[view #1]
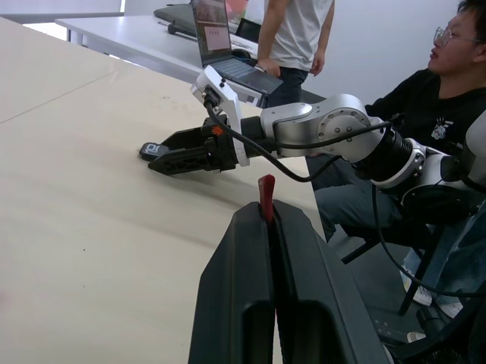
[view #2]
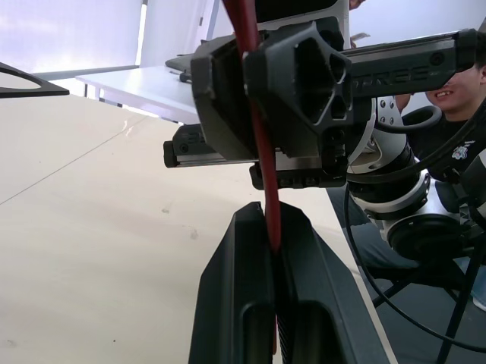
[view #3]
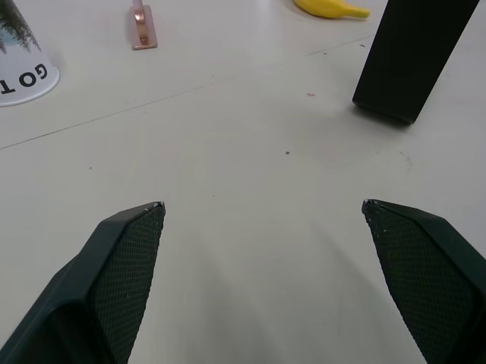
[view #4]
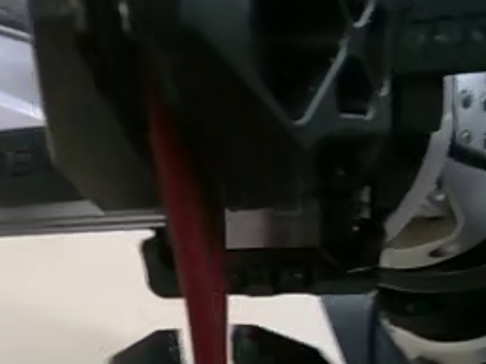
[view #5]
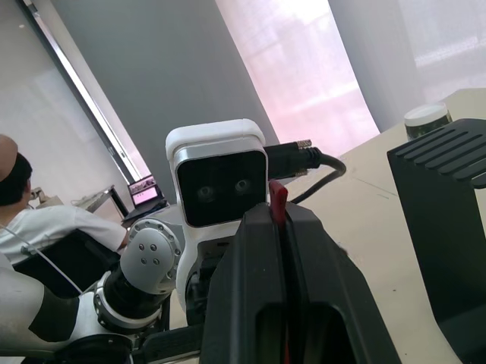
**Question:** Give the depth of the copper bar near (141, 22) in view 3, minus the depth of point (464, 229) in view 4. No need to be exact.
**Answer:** 90 mm.

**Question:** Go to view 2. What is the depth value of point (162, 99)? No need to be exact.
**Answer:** 1036 mm.

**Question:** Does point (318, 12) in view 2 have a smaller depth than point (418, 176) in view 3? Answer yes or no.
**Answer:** Yes.

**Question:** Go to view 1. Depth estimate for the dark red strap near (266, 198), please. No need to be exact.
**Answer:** 84 mm.

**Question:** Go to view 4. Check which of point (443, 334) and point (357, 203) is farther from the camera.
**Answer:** Point (443, 334).

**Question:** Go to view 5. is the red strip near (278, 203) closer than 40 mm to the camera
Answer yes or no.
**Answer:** No.

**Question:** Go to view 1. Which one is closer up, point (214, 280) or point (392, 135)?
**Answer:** Point (214, 280).

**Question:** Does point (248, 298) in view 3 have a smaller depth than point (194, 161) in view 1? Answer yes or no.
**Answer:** Yes.

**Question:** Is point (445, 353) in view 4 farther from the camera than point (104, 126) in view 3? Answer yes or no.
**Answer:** Yes.

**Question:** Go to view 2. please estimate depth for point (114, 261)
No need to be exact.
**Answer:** 269 mm.

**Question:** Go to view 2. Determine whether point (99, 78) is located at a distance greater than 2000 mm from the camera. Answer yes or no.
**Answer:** No.

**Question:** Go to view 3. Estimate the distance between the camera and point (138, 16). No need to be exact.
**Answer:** 338 mm.

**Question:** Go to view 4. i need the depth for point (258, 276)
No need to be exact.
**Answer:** 133 mm.

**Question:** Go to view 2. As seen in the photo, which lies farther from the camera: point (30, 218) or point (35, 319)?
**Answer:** Point (30, 218).

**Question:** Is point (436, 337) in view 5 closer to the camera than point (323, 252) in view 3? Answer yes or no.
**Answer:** No.

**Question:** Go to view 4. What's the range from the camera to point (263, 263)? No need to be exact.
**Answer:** 131 mm.

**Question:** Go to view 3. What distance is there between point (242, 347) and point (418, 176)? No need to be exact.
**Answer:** 163 mm.

